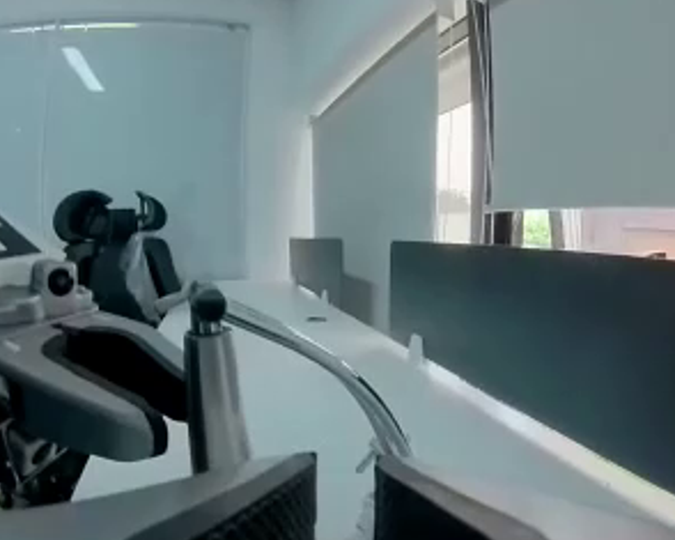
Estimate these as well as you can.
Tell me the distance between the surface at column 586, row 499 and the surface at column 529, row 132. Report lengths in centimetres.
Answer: 74 cm
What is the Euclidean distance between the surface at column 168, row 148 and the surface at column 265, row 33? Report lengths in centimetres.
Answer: 95 cm
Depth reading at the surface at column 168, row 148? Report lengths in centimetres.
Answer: 189 cm
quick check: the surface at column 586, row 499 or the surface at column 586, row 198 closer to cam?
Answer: the surface at column 586, row 499
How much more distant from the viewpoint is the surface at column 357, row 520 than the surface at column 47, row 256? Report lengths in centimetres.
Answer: 11 cm
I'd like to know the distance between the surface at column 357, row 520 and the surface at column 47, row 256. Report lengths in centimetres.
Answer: 34 cm
